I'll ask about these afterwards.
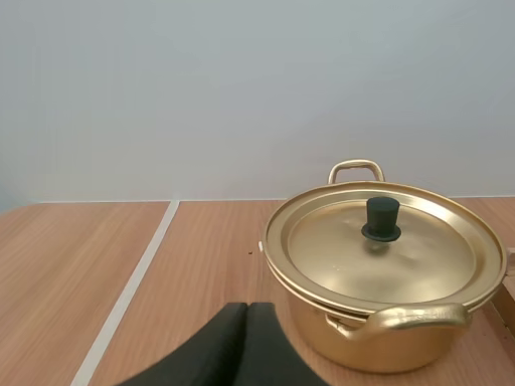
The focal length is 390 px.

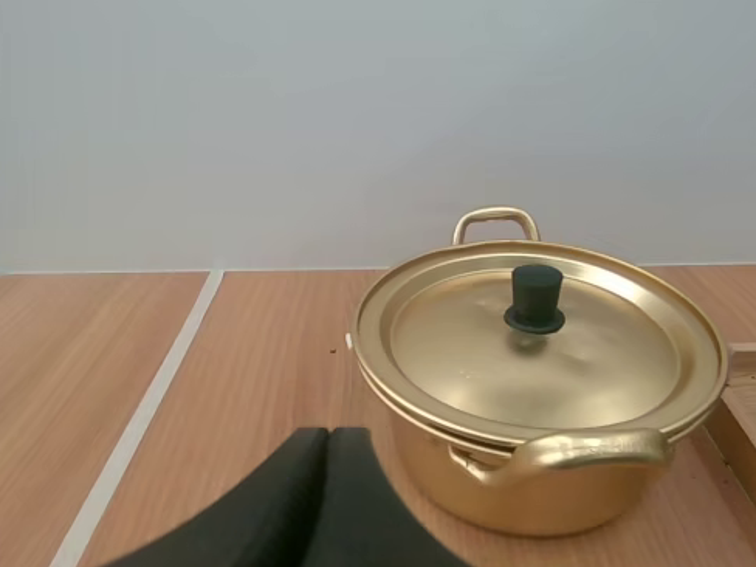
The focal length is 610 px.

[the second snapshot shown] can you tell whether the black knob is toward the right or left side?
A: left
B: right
B

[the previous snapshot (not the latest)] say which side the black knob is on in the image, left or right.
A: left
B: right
B

